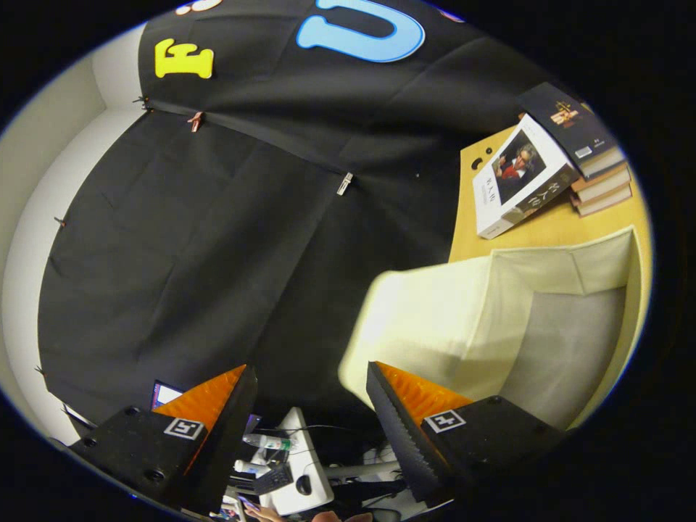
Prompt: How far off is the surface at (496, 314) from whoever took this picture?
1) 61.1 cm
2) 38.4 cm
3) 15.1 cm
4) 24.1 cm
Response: 4

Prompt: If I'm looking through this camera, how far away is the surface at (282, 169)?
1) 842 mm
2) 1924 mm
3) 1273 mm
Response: 1

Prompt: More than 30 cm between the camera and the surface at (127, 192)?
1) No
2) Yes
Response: 2

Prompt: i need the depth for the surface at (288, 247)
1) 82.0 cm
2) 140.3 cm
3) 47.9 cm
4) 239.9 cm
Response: 1

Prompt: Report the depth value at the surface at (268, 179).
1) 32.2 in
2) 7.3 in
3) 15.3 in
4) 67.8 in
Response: 1

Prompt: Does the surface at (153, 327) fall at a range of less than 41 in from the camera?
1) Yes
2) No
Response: 1

